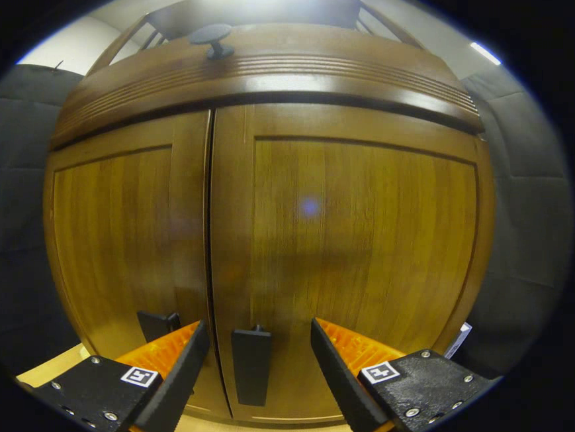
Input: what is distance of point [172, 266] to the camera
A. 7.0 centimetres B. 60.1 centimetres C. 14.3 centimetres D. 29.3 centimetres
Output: C
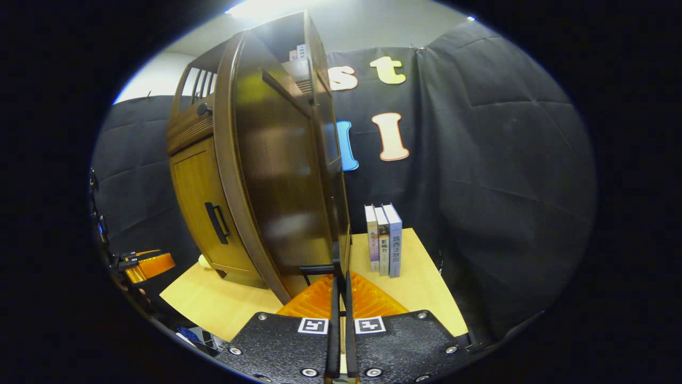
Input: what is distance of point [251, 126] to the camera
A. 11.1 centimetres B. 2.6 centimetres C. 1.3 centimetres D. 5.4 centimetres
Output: A
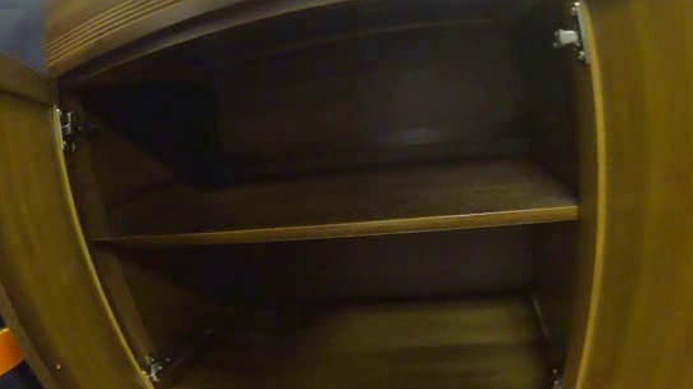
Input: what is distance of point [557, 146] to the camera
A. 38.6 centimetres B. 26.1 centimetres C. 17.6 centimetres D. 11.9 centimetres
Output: A
